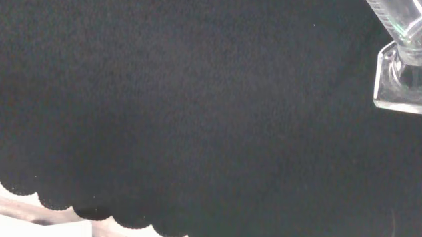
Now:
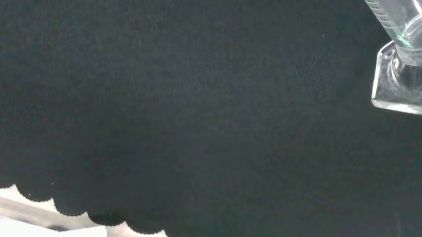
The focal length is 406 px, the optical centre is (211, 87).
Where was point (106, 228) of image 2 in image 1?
[91, 222]
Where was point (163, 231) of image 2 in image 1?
[151, 226]
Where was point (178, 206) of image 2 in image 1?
[166, 201]
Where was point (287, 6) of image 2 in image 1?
out of view
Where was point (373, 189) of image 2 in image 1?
[366, 184]
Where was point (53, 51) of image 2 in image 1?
[33, 41]
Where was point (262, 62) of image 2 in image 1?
[250, 53]
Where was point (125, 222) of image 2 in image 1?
[111, 217]
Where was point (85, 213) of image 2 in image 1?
[70, 207]
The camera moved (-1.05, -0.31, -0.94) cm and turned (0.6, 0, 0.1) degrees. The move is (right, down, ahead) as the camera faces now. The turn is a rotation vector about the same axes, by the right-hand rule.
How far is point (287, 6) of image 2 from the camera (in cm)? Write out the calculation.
In image 1: out of view, so can't triangulate
Estimated depth ≈ 30.7 cm
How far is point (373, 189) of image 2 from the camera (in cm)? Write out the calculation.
In image 1: (366, 184)
Lens distortion: small
Corrected for the turn = (366, 184) rotated by (-0.6, 0, -0.1) degrees = (367, 188)
Shift in x = 367 − 373 = -6 px, too small to triangulate
Estimated depth ≈ 39.3 cm
